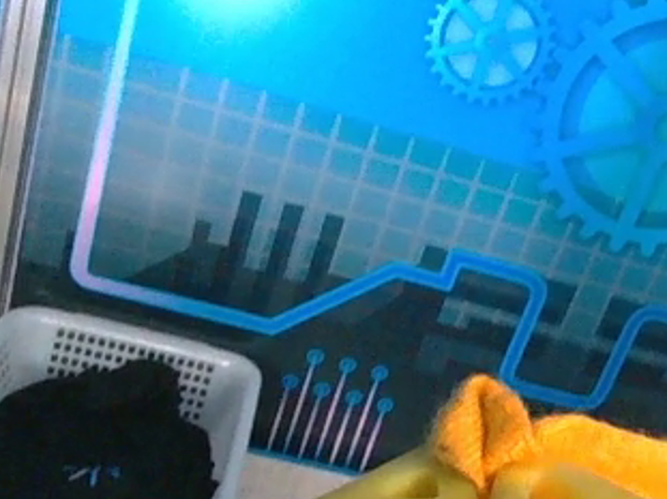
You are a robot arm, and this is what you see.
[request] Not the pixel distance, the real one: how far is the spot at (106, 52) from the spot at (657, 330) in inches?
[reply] 25.4
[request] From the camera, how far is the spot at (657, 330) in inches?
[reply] 35.7
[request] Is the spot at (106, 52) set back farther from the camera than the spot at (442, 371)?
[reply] No
